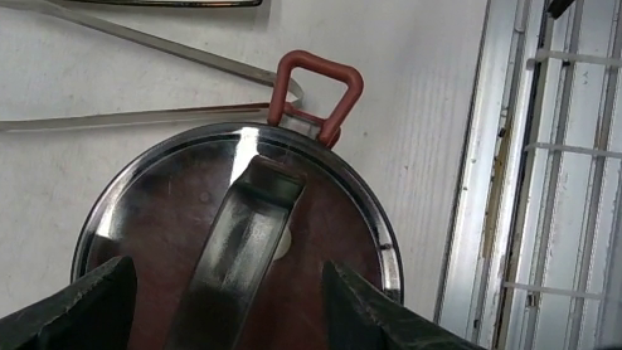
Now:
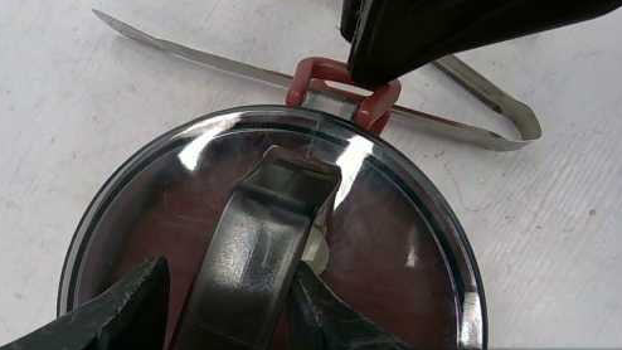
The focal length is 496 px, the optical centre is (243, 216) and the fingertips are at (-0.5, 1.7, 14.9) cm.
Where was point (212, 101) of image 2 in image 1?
[55, 157]
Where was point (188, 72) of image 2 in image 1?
[26, 141]
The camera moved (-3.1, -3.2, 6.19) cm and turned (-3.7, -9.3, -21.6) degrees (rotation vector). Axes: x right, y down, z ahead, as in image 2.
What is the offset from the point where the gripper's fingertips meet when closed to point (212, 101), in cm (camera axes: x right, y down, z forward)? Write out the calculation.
In image 1: (55, 157)
Lens distortion: small
Without the rotation = (55, 157) rotated by (3.7, 9.3, 21.6) degrees = (178, 79)
Parallax in x = 178 - 212 = -34 px
Pixels from centre = 178 - 243 = -65 px
Depth = (focal length * move right - pixels from centre * move ahead) / parallax = (496 * (-3.1) - (-65) * 6.19) / (-34) = (-1537.6 - (-402.35)) / (-34) = -1135.25 / (-34) = 33.4 cm
Right of the camera = (x - centre x) * depth / focal length = (212 - 243) * 33.4 / 496 = -2.1 cm
Down from the camera = (y - centre y) * depth / focal length = (101 - 216) * 33.4 / 496 = -7.7 cm
Offset = (right, down, depth) - fingertips = (-2.1, -7.7, 33.4) - (-0.5, 1.7, 14.9) = (-1.6, -9.4, 18.5) cm
Is that point where the fingertips would close? no
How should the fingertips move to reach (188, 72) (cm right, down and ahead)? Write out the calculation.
In image 1: (26, 141)
Lens distortion: small
Without the rotation = (26, 141) rotated by (3.7, 9.3, 21.6) degrees = (158, 55)
Parallax in x = 158 - 188 = -30 px
Pixels from centre = 158 - 243 = -85 px
Depth = (focal length * move right - pixels from centre * move ahead) / parallax = (496 * (-3.1) - (-85) * 6.19) / (-30) = (-1537.6 - (-526.15)) / (-30) = -1011.45 / (-30) = 33.7 cm
Right of the camera = (x - centre x) * depth / focal length = (188 - 243) * 33.7 / 496 = -3.7 cm
Down from the camera = (y - centre y) * depth / focal length = (72 - 216) * 33.7 / 496 = -9.8 cm
Offset = (right, down, depth) - fingertips = (-3.7, -9.8, 33.7) - (-0.5, 1.7, 14.9) = (-3.2, -11.5, 18.8) cm
Is that point where the fingertips would close? no
